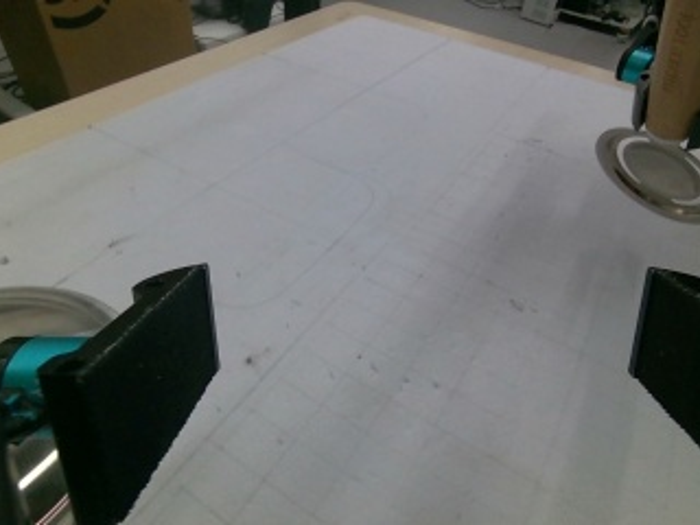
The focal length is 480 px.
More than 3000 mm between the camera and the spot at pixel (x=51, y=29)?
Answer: Nope
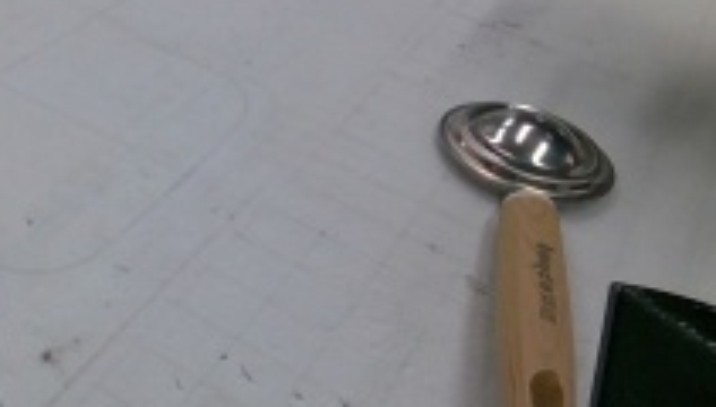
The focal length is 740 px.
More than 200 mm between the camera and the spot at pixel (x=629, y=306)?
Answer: Nope
